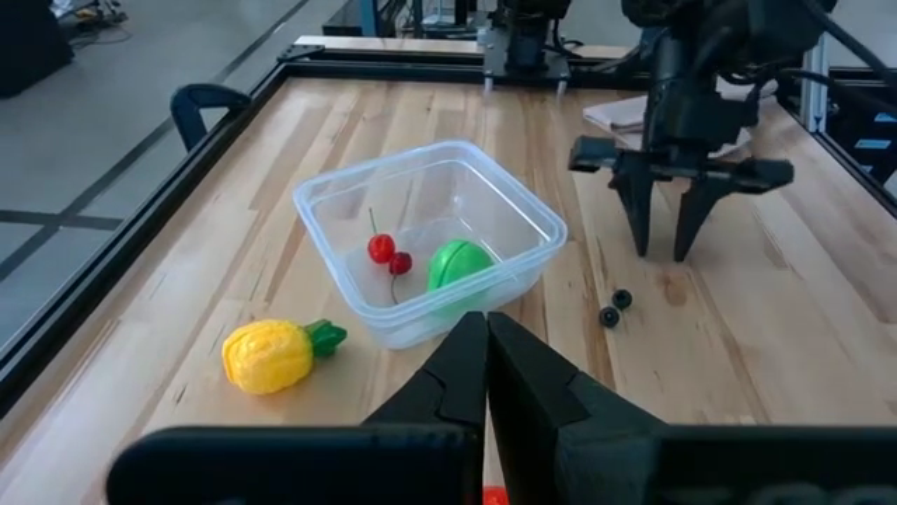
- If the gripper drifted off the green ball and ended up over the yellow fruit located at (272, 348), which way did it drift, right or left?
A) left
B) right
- A) left
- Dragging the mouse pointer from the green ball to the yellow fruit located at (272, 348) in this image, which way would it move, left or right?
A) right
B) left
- B) left
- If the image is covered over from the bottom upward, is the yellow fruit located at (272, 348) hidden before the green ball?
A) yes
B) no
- A) yes
